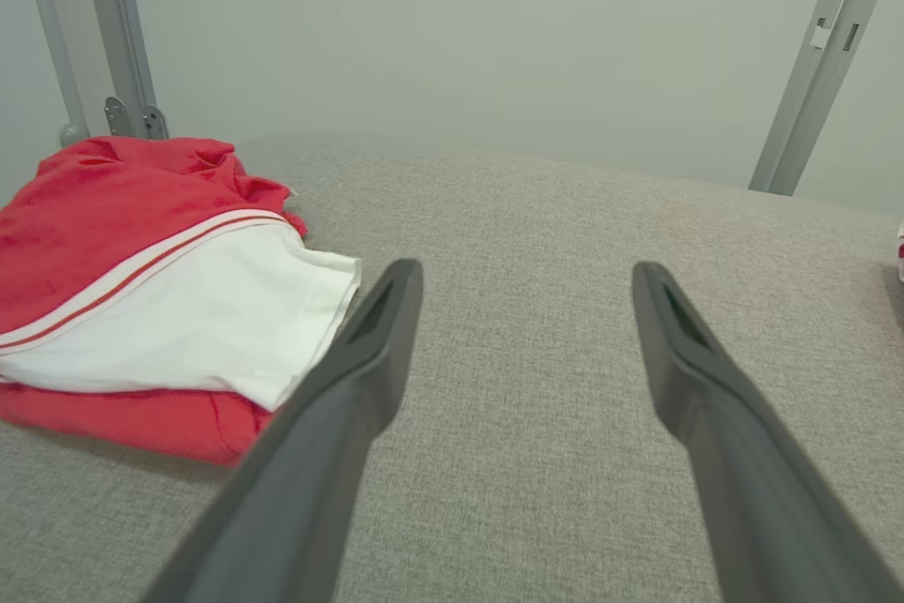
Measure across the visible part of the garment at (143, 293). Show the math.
Actual size ≈ 16.8 cm
Edge pixels: (36, 426), (243, 169)
Size in pixels = √((243 - 36)² + (426 - 169)²) = 330 px
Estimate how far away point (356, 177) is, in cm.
41.7
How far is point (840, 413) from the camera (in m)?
0.25
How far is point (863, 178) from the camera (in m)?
0.78
